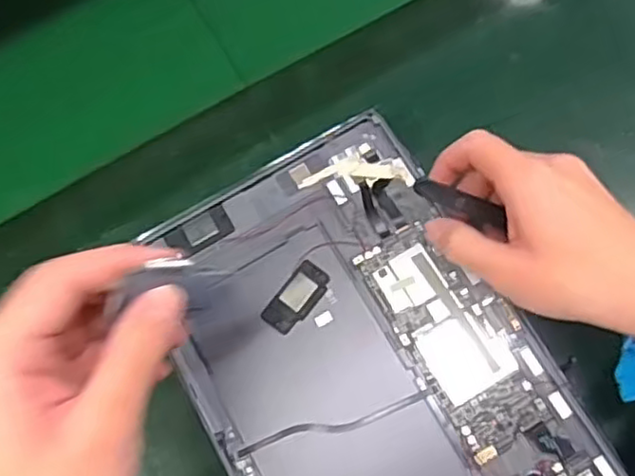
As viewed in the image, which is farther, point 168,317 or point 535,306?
point 535,306

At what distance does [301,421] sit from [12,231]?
218 millimetres

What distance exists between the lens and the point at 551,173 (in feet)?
1.014

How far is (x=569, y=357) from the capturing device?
0.345m

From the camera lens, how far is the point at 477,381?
335mm

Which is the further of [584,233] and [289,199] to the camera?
[289,199]

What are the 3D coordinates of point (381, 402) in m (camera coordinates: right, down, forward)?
(0.033, 0.085, 0.341)

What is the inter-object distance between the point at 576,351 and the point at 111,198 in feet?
0.936

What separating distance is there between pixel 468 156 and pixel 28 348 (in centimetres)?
22.3

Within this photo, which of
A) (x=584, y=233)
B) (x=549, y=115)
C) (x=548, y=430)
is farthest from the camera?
(x=549, y=115)

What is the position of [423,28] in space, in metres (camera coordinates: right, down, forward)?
(0.069, -0.136, 0.428)

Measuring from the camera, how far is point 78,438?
22.0 centimetres

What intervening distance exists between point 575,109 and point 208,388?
277 mm

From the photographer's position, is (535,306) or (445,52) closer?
(535,306)

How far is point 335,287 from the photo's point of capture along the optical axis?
362mm

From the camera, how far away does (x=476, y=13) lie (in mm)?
432

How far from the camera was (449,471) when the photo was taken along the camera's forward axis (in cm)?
33.0

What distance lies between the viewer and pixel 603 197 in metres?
0.310

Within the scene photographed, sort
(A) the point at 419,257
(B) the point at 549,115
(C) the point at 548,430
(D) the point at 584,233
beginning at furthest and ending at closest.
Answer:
(B) the point at 549,115 > (A) the point at 419,257 > (C) the point at 548,430 > (D) the point at 584,233

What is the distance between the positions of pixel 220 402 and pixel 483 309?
145 mm

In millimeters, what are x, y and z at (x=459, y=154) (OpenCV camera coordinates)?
(75, -44, 346)

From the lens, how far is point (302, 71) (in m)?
0.429

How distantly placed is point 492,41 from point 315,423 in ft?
0.865
